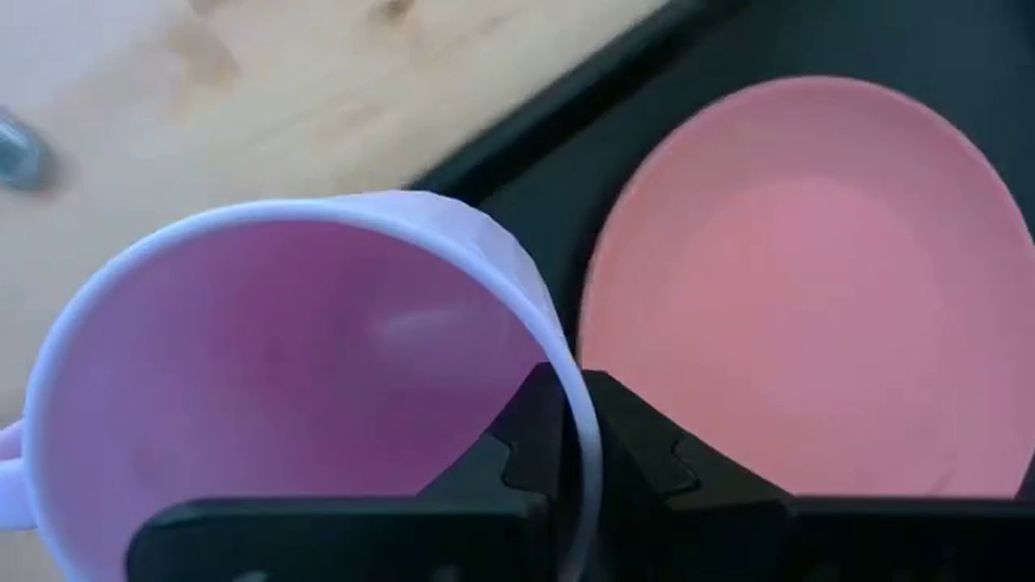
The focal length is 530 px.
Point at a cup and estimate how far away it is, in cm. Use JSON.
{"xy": [288, 354], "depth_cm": 13.8}
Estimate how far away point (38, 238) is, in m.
0.192
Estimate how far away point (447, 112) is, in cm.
22.3
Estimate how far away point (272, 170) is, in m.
0.209
